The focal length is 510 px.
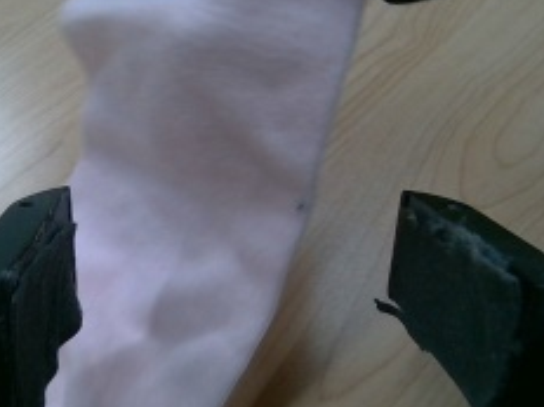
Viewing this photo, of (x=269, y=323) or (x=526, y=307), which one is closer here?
(x=526, y=307)

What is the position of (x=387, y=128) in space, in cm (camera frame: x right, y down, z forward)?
(3.9, -2.7, 19.1)

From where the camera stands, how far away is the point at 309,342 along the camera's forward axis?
0.14 meters

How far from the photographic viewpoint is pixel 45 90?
0.685ft

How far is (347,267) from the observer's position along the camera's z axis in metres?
0.15

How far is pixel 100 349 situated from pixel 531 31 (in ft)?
0.69

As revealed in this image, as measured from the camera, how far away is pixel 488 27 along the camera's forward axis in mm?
232

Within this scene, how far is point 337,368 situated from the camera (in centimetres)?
13.1

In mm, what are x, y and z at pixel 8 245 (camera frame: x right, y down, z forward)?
(-36, 6, 66)

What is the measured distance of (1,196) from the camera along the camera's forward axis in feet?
0.55

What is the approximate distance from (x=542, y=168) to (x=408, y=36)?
0.08m

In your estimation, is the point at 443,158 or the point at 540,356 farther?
the point at 443,158

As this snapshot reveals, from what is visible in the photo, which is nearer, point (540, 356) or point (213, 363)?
point (540, 356)

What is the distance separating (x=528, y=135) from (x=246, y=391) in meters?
0.13

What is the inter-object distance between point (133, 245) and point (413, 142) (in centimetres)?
10.3

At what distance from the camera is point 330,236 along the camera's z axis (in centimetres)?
15.9

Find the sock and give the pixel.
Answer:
(203,196)

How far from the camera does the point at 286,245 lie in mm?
131
